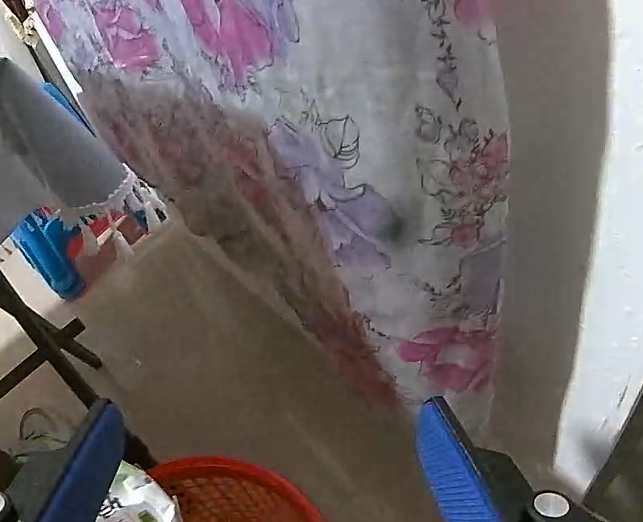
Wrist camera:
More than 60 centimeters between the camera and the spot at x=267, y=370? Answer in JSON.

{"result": true}

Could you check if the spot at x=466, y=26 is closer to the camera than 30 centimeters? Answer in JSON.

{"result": true}

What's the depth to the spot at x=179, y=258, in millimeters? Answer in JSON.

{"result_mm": 1238}

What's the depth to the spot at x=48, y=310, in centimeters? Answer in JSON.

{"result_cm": 123.6}

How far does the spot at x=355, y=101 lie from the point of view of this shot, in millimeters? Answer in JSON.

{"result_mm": 183}

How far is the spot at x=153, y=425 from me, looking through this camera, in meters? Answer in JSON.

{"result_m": 0.891}

